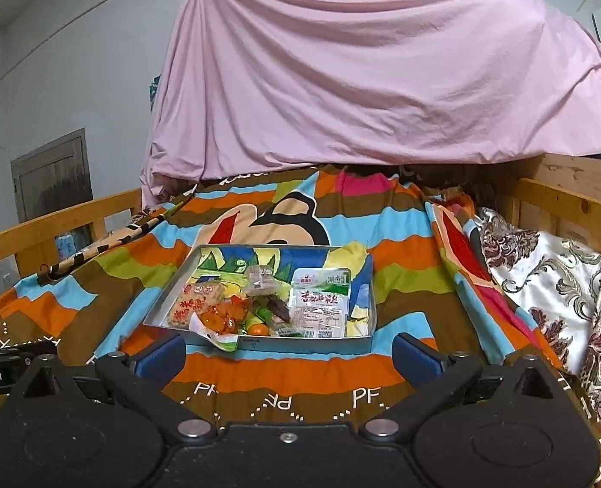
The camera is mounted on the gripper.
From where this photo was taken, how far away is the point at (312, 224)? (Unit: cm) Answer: Estimated at 69.7 cm.
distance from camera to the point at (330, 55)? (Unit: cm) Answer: Approximately 79.5 cm.
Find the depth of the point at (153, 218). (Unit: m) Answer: Close to 0.798 m.
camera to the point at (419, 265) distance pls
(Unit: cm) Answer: Around 55.6 cm.
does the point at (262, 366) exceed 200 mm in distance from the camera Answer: Yes
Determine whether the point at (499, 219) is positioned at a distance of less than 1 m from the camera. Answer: Yes
